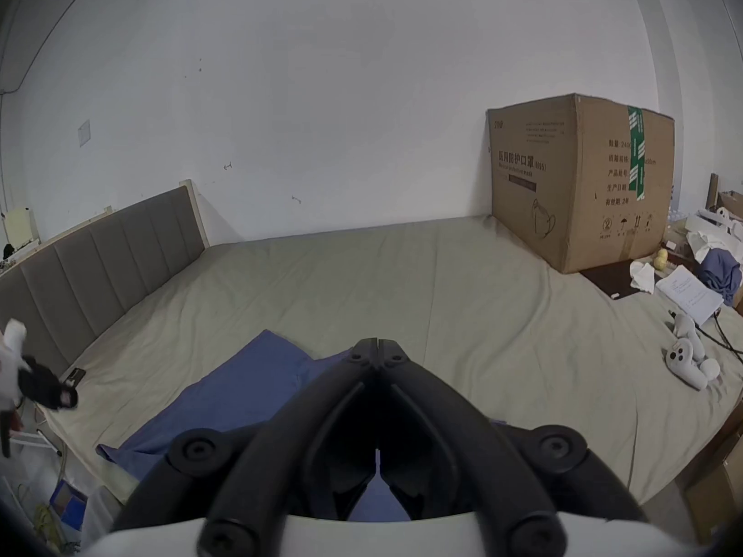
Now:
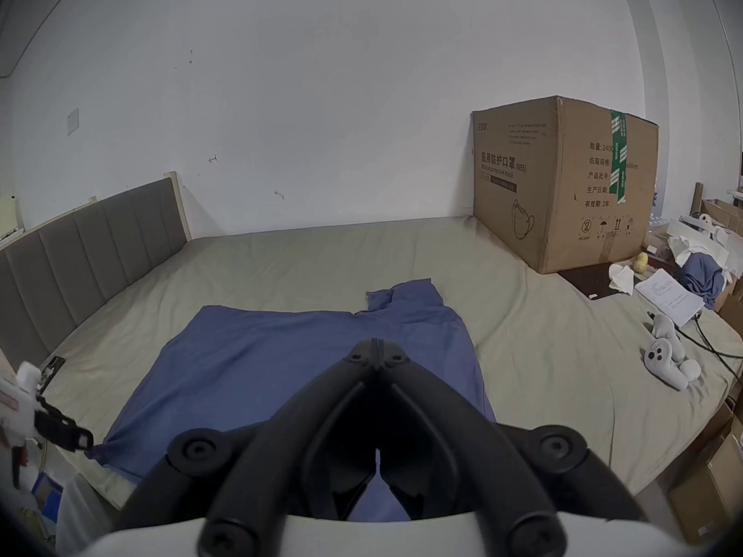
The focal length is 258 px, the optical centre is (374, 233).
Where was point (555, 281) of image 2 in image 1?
[578, 281]
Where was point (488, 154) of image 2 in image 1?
[505, 153]
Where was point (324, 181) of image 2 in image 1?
[341, 185]
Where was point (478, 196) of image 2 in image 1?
[497, 195]
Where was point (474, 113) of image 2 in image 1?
[489, 111]
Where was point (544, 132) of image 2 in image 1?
[563, 130]
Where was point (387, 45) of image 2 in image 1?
[398, 46]
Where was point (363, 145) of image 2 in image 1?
[380, 147]
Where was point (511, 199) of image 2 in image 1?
[530, 199]
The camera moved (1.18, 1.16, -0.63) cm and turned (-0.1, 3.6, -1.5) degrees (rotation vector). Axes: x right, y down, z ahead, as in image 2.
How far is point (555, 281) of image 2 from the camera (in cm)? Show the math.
In image 1: (578, 281)
Lens distortion: too large to triangulate
Estimated depth: about 59.4 cm
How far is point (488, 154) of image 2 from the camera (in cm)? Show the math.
In image 1: (505, 153)
Lens distortion: too large to triangulate
Estimated depth: about 95.3 cm
